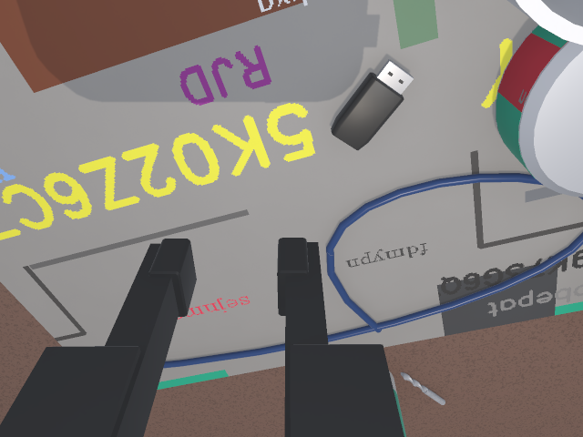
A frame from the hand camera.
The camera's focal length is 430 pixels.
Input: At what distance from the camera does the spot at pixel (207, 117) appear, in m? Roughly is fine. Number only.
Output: 0.21
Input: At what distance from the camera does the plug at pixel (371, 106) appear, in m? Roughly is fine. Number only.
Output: 0.20
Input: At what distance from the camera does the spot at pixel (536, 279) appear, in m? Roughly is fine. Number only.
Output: 0.27
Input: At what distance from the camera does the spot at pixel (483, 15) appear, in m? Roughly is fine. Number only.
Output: 0.18
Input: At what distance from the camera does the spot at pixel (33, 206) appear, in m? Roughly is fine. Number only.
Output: 0.24
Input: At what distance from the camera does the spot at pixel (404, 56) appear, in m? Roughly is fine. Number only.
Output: 0.19
